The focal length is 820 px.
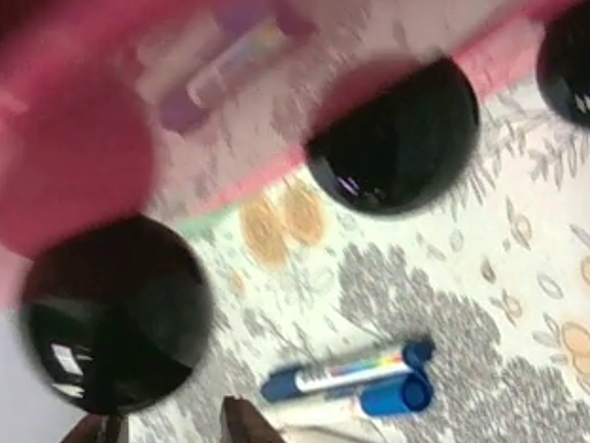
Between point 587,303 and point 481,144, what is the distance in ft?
0.187

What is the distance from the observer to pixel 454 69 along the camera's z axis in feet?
0.474

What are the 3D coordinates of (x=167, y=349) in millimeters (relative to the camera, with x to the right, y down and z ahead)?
(-18, 18, 114)

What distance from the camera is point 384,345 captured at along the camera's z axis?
0.340m

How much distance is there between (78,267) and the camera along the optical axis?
11.2cm

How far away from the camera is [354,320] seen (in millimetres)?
353

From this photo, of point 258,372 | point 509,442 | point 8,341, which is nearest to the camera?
point 509,442

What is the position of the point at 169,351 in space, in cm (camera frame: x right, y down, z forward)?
(-1.8, 1.8, 11.4)

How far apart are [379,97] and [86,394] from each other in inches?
2.66

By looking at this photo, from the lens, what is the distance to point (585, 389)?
0.843 ft

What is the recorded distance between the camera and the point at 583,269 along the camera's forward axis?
24.6 cm

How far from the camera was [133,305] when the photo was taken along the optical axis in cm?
11.1

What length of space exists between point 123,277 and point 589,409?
0.191m

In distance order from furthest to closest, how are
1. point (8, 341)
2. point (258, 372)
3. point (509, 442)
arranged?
1. point (8, 341)
2. point (258, 372)
3. point (509, 442)

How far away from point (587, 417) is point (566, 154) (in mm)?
82

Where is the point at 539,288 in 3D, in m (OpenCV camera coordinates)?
(0.074, 0.021, 0.262)

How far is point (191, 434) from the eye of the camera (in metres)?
0.577

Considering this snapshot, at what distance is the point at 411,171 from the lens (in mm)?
142

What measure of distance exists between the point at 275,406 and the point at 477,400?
143 millimetres

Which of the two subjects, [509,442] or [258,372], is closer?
[509,442]

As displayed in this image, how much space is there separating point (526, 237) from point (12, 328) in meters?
0.659

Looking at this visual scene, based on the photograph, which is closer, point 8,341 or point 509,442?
point 509,442
